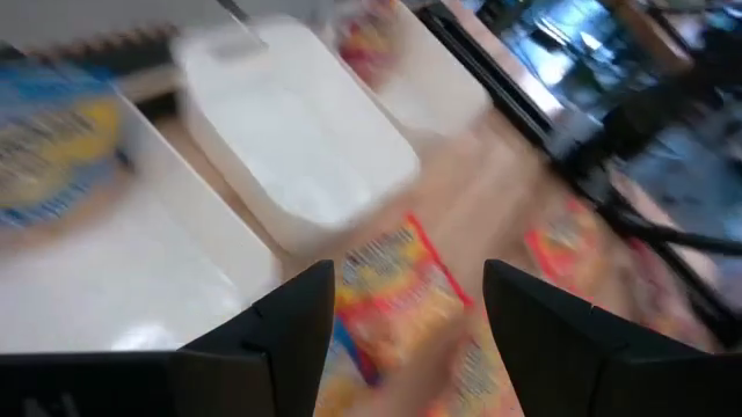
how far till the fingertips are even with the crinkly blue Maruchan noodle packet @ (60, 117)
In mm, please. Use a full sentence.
The approach-axis offset between the TCP and the crinkly blue Maruchan noodle packet @ (60, 117) is 120 mm.
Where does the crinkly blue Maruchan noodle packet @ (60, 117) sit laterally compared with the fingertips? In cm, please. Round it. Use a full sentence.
The horizontal offset in the image from the tool tip to the crinkly blue Maruchan noodle packet @ (60, 117) is 19 cm left.
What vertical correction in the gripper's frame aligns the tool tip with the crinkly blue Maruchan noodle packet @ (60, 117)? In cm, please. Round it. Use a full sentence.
The TCP, moving up or down in the end effector's frame to center on the crinkly blue Maruchan noodle packet @ (60, 117), needs to go 3 cm up.
